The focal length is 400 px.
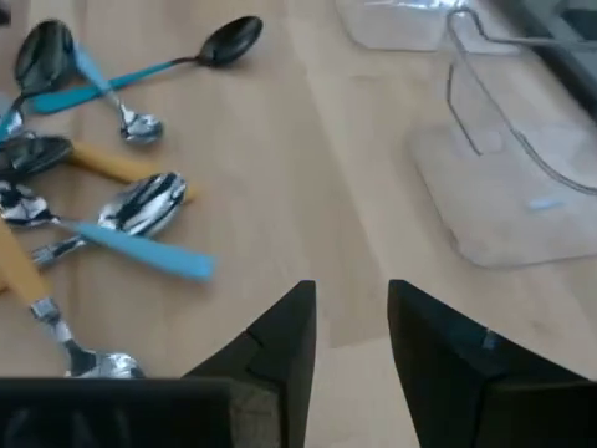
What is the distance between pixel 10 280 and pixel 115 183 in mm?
89

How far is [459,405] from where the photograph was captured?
65 millimetres

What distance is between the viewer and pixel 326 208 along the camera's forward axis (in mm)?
296

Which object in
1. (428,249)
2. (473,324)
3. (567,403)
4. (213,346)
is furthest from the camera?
(428,249)

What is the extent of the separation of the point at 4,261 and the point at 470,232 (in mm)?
304

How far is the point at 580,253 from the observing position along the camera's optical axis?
1.016ft

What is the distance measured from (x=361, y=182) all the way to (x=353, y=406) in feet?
0.54

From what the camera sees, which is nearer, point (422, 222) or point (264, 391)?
point (264, 391)

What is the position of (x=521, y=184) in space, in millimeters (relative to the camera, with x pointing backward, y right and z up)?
(-341, 193, 34)

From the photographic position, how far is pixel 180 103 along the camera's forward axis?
33.1 cm

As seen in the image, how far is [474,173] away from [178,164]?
24.2 centimetres

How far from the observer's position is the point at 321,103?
358 mm

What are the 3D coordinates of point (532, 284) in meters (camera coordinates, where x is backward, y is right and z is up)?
(-0.287, 0.171, -0.044)

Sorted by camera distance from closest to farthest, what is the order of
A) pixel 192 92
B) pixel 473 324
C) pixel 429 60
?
1. pixel 473 324
2. pixel 192 92
3. pixel 429 60

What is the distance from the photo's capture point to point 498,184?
0.34 m

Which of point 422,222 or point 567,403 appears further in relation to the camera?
point 422,222

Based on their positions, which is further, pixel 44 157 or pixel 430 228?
pixel 430 228

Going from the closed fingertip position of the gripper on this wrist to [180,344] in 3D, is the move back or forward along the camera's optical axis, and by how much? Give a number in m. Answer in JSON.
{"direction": "forward", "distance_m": 0.120}

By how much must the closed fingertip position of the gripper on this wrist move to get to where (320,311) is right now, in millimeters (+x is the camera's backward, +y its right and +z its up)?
(-143, 0, -36)

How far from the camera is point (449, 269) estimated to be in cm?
28.3

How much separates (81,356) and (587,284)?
0.34 m

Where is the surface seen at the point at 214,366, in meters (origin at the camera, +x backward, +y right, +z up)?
(-0.062, -0.013, -0.022)

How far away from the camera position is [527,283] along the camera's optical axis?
287 millimetres

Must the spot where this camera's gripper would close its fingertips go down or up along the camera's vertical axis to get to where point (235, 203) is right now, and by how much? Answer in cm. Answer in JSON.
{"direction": "up", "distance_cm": 3.3}

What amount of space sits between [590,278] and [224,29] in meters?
0.36

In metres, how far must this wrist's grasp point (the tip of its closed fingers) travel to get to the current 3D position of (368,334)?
0.15

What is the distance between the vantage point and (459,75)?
415mm
